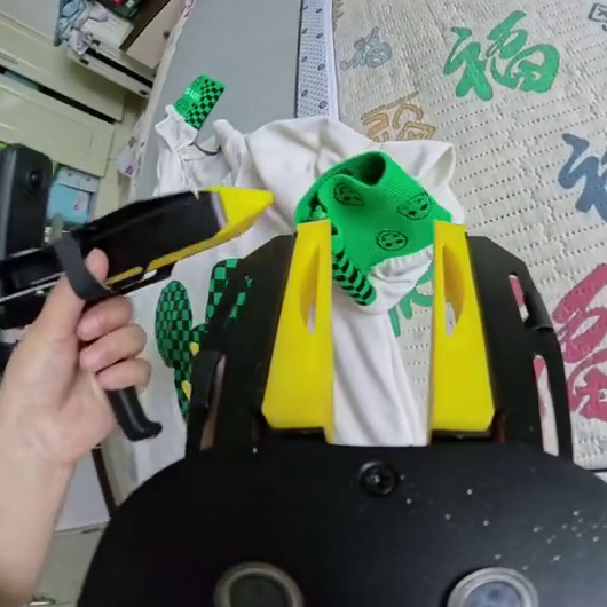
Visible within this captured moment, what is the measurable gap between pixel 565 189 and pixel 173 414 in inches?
20.97

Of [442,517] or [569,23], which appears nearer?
[442,517]

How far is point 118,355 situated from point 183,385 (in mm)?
257

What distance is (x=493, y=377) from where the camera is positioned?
64mm

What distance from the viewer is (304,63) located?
34.6cm

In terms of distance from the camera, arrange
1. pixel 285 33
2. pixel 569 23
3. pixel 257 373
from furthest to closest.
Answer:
pixel 285 33 → pixel 569 23 → pixel 257 373

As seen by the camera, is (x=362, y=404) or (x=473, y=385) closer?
(x=473, y=385)

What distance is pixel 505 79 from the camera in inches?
7.48

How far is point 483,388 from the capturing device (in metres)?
0.06

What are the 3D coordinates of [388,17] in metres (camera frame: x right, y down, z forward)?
(0.083, -0.332, 0.270)

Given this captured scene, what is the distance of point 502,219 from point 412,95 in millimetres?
155

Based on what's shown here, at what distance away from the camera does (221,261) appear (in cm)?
36.4

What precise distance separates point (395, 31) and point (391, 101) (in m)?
0.10

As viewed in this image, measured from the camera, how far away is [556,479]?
42mm

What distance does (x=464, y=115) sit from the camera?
0.706ft

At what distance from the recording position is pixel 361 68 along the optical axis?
29.6 cm

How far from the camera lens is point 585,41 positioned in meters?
0.14

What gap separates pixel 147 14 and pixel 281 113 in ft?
4.97

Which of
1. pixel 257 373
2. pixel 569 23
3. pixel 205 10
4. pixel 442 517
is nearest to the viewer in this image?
pixel 442 517

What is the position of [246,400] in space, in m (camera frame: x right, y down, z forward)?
(-0.013, 0.022, 0.073)

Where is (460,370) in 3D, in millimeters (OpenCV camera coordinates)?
(34, 16, 67)

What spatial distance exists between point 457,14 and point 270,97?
0.852 feet

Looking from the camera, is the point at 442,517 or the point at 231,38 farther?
the point at 231,38
